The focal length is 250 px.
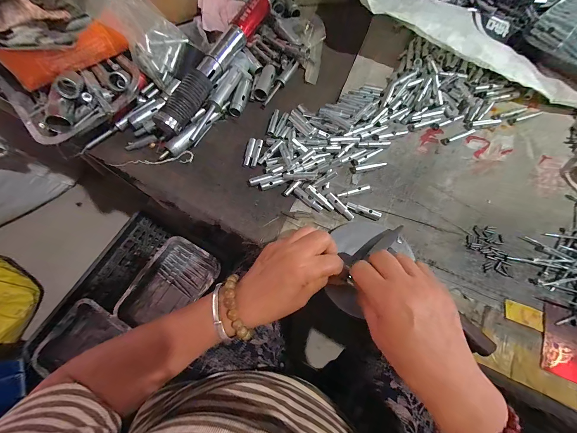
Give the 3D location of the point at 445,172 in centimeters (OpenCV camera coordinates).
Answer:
(24.8, -6.9, 38.7)

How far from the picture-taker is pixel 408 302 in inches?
8.70

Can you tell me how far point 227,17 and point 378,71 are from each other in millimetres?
297

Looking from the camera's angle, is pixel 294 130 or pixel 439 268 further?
pixel 294 130

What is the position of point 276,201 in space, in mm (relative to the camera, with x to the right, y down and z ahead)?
(-18, -24, 376)

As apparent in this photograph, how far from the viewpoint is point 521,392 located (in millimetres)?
301

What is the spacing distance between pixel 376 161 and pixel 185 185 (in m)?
0.310

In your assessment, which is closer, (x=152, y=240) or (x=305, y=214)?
(x=305, y=214)

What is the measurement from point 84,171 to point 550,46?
146.4 cm

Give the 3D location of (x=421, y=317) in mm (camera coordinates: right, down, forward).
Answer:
(116, 88, 215)

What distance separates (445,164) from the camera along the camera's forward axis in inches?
15.47

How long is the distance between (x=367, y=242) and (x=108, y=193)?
136.4 cm

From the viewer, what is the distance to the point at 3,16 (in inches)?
12.72

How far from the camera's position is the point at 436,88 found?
42.1 cm

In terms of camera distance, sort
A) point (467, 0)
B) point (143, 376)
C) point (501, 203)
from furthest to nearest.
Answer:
point (467, 0), point (501, 203), point (143, 376)

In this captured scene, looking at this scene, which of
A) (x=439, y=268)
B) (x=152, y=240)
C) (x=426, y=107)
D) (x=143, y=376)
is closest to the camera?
(x=143, y=376)

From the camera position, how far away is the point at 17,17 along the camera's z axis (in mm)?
325

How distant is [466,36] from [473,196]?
0.909 feet

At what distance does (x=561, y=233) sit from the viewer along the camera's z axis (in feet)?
1.142

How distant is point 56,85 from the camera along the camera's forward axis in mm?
364

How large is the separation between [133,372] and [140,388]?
21 millimetres

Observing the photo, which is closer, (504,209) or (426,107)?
(504,209)

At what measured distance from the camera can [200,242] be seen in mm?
862
